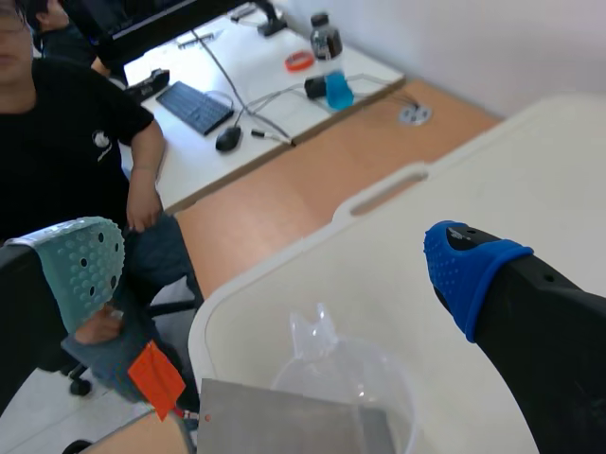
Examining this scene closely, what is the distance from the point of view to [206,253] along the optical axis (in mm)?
771

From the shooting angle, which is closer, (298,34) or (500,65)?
(500,65)

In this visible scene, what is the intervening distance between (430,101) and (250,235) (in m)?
0.52

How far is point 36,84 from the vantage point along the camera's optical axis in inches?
29.76

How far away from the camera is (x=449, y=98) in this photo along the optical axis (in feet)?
2.80

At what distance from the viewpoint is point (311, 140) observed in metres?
0.91

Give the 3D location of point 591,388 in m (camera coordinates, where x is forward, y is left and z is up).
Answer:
(0.062, -0.048, -0.028)

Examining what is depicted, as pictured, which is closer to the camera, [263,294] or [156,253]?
[263,294]

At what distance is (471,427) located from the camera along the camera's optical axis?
263 mm

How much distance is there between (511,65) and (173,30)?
965mm

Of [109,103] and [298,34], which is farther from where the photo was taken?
[298,34]

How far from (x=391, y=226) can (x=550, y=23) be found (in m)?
0.46

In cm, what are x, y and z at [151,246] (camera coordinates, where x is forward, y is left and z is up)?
(110.4, 47.1, -6.4)

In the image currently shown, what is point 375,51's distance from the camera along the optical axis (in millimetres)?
1056

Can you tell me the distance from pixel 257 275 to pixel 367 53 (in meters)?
0.93

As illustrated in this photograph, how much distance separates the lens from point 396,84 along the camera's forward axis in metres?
0.95

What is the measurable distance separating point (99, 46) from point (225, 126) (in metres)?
0.46

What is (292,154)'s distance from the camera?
895mm

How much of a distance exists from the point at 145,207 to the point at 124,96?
300mm

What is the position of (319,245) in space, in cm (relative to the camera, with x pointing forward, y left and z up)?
(40.7, -1.2, -2.2)

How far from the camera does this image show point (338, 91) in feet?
3.03

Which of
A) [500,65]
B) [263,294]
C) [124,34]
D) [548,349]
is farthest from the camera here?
[124,34]

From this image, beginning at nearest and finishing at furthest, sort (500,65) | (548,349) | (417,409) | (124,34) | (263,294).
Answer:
(548,349), (417,409), (263,294), (500,65), (124,34)
